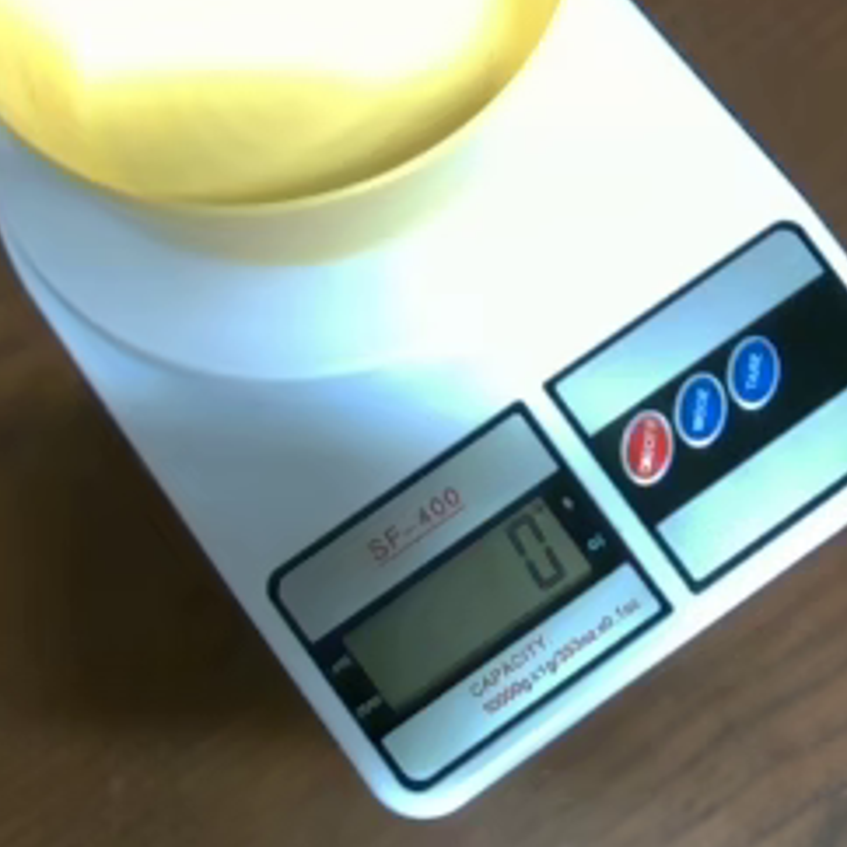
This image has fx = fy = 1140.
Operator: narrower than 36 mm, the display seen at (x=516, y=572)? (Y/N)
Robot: Y
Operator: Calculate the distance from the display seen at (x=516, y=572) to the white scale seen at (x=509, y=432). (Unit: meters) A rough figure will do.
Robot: About 0.03 m
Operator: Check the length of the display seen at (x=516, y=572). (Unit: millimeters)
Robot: About 52 mm
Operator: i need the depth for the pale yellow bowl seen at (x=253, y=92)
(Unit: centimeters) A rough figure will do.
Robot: About 24 cm
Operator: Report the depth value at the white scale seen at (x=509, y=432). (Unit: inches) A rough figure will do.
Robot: About 10 in
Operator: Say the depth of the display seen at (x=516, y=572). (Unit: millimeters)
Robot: About 240 mm
